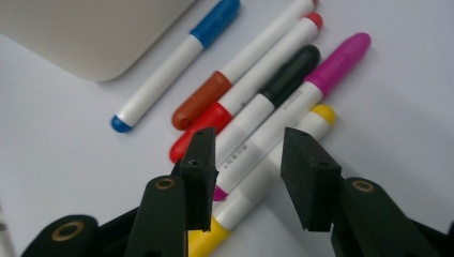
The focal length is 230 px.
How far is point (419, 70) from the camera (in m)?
0.139
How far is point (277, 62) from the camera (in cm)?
15.1
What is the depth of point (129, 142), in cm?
17.4
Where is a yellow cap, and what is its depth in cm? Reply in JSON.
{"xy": [203, 241], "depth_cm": 12.6}
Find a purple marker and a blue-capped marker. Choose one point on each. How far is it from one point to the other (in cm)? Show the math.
Purple marker: at (330, 72), depth ≈ 13.9 cm
Blue-capped marker: at (220, 17), depth ≈ 17.5 cm
Gap across the image ≈ 8.4 cm
Depth gap = 17.5 − 13.9 = 3.6 cm
Straight-line distance = √(gap across the image² + depth gap²) = √(8.4² + 3.6²) = 9.1 cm
